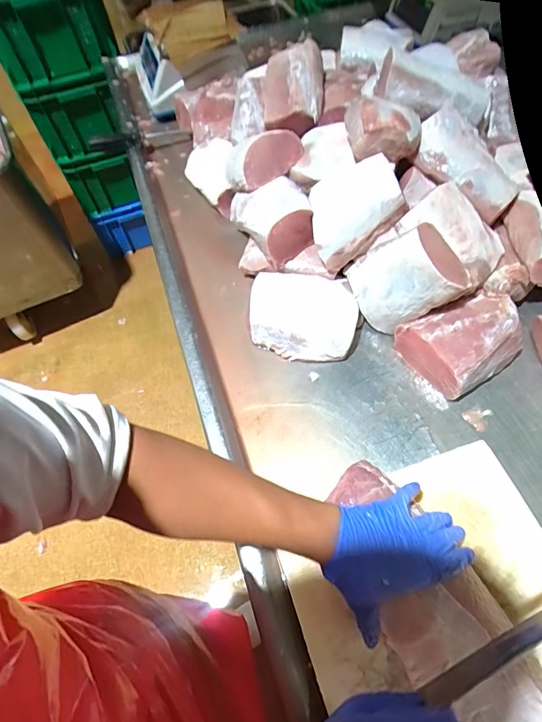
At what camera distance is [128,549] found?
4.299 feet

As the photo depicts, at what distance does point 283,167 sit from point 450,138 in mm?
279

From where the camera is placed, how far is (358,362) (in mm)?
643

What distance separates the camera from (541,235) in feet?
2.002

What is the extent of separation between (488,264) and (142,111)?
95.7cm

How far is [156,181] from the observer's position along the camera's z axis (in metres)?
0.898

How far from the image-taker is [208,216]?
83.6cm

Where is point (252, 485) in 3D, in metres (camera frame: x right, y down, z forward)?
(-0.017, 0.111, 0.364)

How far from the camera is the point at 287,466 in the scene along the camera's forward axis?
22.38 inches

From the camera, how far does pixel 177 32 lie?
0.931 m

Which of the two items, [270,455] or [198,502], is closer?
[198,502]

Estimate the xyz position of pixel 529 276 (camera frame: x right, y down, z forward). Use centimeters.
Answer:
(39.4, -12.8, 62.2)

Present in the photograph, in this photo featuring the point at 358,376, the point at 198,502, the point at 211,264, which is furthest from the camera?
the point at 211,264

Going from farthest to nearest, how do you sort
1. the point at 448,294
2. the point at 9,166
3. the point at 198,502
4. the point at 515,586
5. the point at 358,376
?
the point at 9,166 → the point at 358,376 → the point at 448,294 → the point at 515,586 → the point at 198,502

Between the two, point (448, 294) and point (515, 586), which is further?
point (448, 294)

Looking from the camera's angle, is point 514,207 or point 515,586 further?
point 514,207

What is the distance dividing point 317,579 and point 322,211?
53.7 cm

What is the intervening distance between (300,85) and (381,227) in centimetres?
36.9

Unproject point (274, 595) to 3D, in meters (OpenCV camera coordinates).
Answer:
(0.004, 0.274, 0.476)

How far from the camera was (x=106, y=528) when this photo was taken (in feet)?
4.385

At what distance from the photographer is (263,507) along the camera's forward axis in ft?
1.167

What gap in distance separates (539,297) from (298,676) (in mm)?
656

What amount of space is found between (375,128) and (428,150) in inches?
4.03
